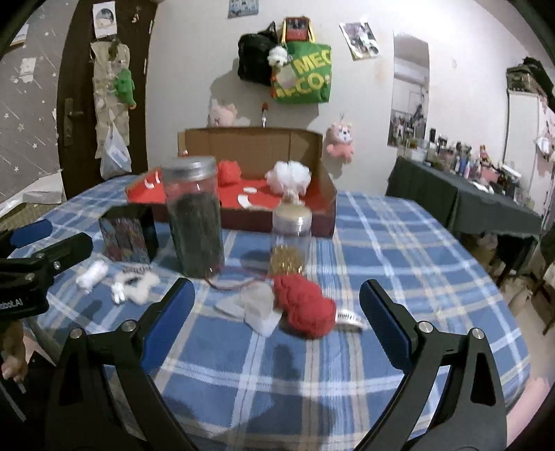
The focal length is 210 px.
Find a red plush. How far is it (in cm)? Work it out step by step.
Position in the image: (228, 169)
Endpoints: (229, 160), (229, 185)
Span in the image = 185 - 160 = 25 px
Physical span: about 5.7 cm
Distance from the camera = focal length * physical span / span in the image = 210 * 5.7 / 25 = 47.9 cm
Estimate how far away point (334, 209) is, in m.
0.291
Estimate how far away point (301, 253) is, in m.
0.222
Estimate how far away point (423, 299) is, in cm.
19.4
